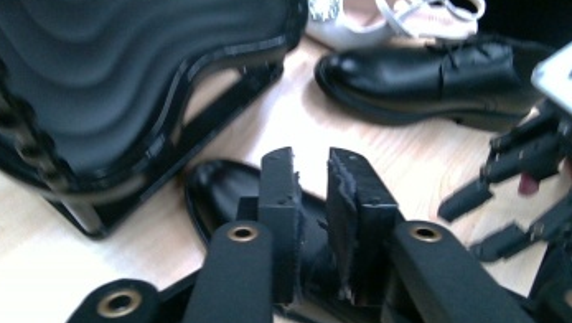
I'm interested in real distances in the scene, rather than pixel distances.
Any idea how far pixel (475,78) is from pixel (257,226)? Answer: Roughly 0.389 metres.
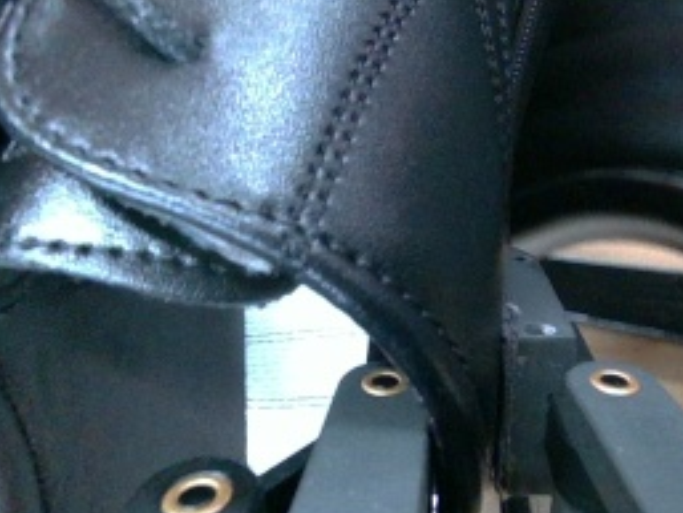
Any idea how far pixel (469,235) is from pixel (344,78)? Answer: Roughly 0.025 metres.
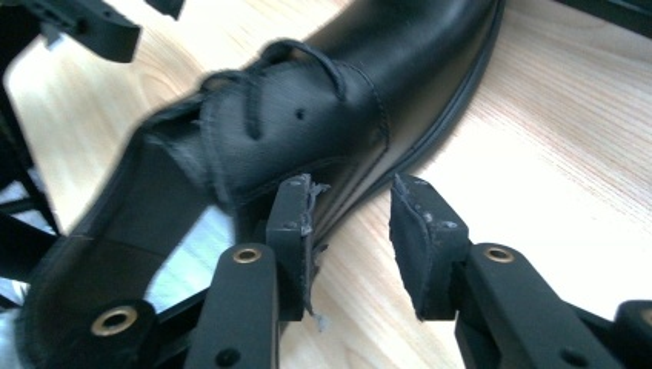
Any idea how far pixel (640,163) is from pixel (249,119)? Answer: Roughly 0.179 metres.
